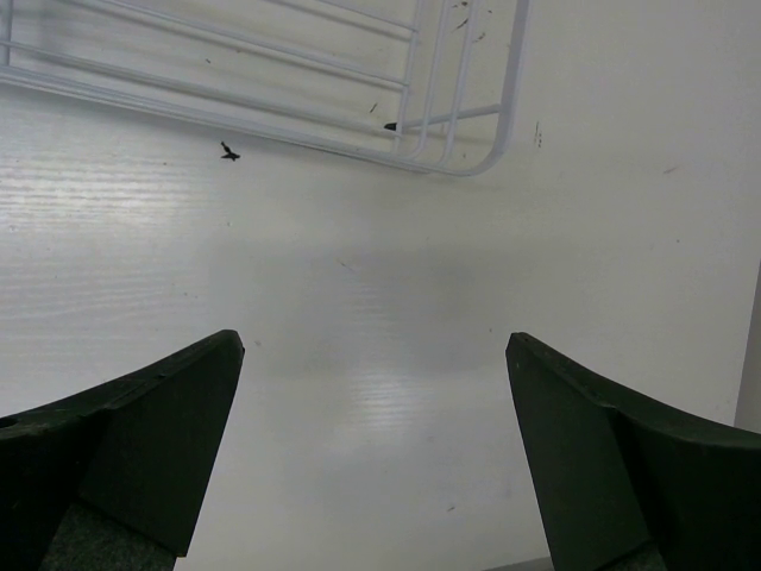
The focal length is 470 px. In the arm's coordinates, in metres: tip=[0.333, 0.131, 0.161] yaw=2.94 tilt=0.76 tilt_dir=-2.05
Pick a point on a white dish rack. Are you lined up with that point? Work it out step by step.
White dish rack: pixel (406, 83)
Spot straight below the gripper: (321, 279)
Error right in the image ≈ 0.050 m
Error up in the image ≈ 0.118 m
Image right, in the arm's axes = (cos(yaw), sin(yaw)) = (cos(2.94), sin(2.94)) = (-0.980, 0.200)
Image up, in the arm's axes = (-sin(yaw), cos(yaw)) = (-0.200, -0.980)
Move = error right × image right + error up × image up = 0.050 × (-0.980, 0.200) + 0.118 × (-0.200, -0.980) = (-0.073, -0.106) m
Target = tip + move = (0.333, 0.131) + (-0.073, -0.106) = (0.260, 0.025) m
Distance to move = √((-0.073)² + (-0.106)²) = 0.129 m
Lined up (within 0.02 m)? 0.129 ≥ 0.02, so no
